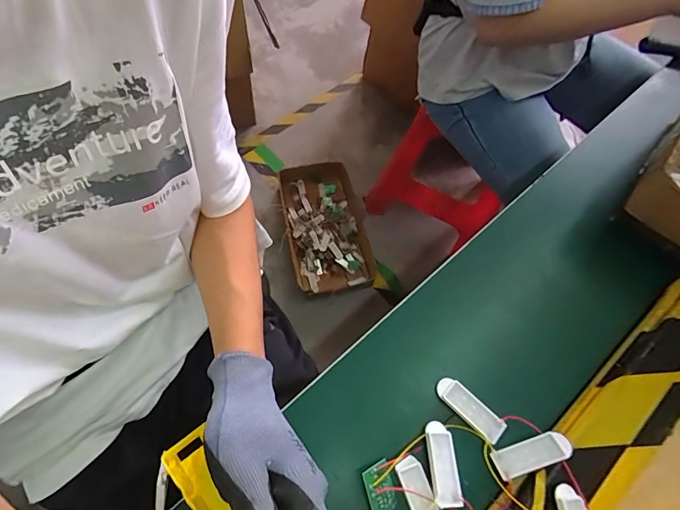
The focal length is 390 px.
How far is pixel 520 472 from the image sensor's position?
0.312 meters

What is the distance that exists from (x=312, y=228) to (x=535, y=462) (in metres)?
0.953

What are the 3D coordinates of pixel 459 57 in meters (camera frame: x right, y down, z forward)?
(0.213, -0.362, 0.747)

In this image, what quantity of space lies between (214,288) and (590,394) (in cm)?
33.4

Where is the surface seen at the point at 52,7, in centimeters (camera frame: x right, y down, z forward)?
(-14.6, -12.6, 18.6)

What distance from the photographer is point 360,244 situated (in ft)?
3.996

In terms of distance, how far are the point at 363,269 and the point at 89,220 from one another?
943 mm

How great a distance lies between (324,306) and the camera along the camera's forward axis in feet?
3.717

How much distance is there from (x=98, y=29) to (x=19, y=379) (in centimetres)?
26.9

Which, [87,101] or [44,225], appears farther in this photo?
[44,225]

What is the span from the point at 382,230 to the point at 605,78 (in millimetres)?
683

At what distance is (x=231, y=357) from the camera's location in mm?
290

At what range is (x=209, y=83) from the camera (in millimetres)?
283

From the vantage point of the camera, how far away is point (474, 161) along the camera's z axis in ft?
2.750

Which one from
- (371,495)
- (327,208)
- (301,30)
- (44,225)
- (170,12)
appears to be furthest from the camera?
(301,30)

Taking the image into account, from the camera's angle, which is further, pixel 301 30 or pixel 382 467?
pixel 301 30

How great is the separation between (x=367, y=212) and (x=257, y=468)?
1.110 meters

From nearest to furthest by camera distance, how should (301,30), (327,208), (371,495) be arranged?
1. (371,495)
2. (327,208)
3. (301,30)

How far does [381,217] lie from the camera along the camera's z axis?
52.65 inches

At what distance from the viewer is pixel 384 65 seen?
1.358m

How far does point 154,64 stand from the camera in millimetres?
229

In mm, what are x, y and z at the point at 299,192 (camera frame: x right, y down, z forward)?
(-139, -205, 1276)

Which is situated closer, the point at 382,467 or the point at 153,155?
the point at 153,155
